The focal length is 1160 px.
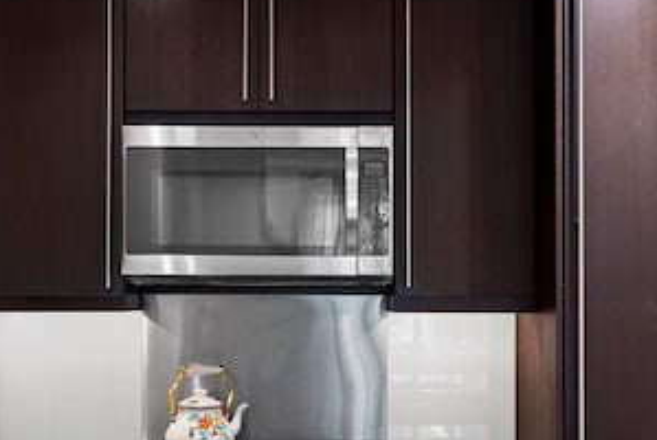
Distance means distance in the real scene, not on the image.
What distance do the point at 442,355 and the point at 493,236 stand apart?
1.70 feet

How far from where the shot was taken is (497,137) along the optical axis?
3.22 meters

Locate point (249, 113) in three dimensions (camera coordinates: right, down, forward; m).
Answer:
(-0.22, -0.29, 3.24)

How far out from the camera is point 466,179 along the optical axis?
10.6 ft

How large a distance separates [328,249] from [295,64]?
1.71 ft

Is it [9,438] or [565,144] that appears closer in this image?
[565,144]

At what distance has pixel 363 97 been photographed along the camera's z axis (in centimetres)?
324

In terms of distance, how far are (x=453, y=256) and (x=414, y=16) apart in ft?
2.21

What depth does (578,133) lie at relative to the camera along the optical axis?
2923mm

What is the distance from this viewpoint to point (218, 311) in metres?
3.54

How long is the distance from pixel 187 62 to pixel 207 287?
24.7 inches

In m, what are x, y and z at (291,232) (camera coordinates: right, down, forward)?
(-0.10, 0.03, 3.19)

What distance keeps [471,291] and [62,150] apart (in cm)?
120

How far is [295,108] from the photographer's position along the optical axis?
3237 mm

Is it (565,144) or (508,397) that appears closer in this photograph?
(565,144)

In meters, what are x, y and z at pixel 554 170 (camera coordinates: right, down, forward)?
(0.58, -0.12, 2.97)

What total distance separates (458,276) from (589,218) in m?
0.46

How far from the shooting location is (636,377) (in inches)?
114

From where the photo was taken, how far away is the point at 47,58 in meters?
3.23

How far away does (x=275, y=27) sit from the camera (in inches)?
128
